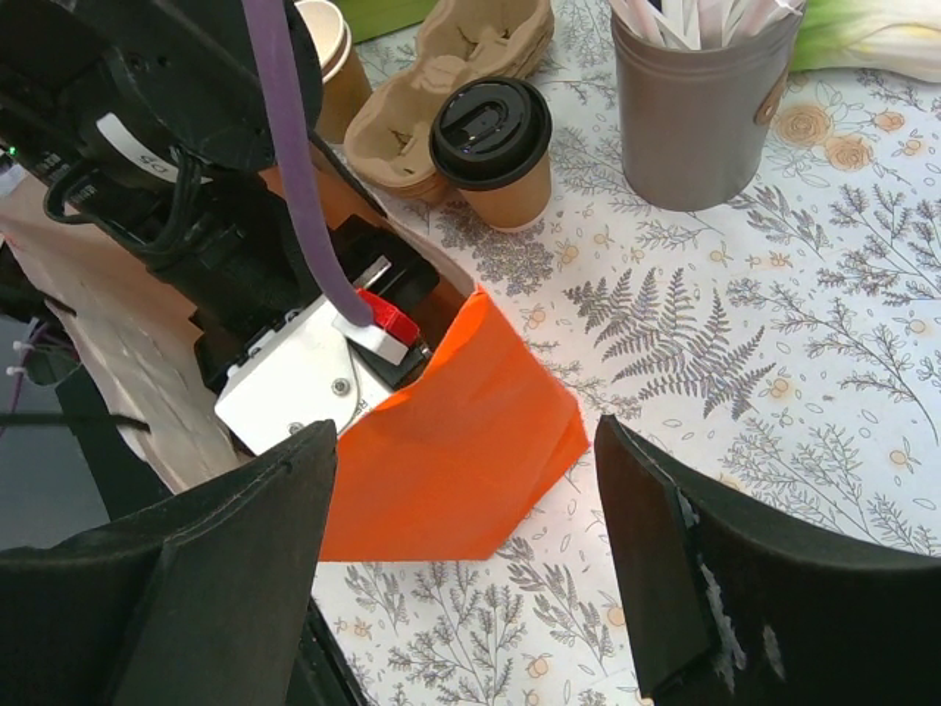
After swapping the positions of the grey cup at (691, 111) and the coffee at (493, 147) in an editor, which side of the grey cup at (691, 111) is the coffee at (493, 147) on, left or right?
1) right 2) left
1) right
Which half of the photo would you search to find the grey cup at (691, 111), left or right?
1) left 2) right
2) right
